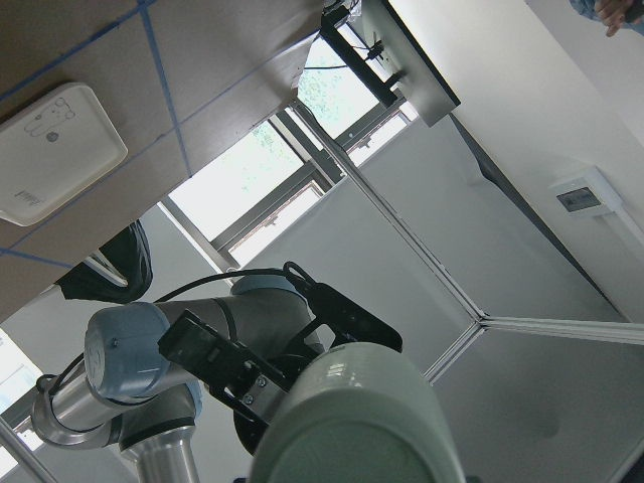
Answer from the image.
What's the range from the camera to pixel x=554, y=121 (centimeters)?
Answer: 227.5
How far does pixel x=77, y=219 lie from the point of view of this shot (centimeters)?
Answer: 100.2
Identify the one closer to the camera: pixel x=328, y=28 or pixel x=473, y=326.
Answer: pixel x=328, y=28
